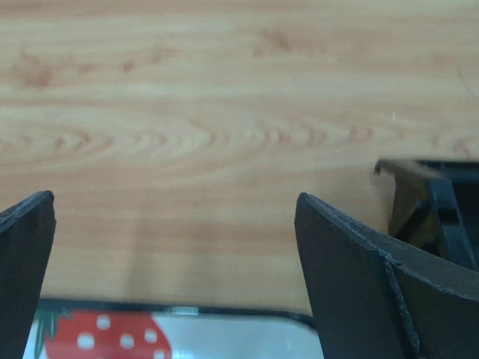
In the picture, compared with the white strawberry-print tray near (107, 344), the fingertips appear higher.
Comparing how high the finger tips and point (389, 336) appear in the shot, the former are higher.
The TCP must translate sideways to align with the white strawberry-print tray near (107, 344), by 3.5 centimetres left.
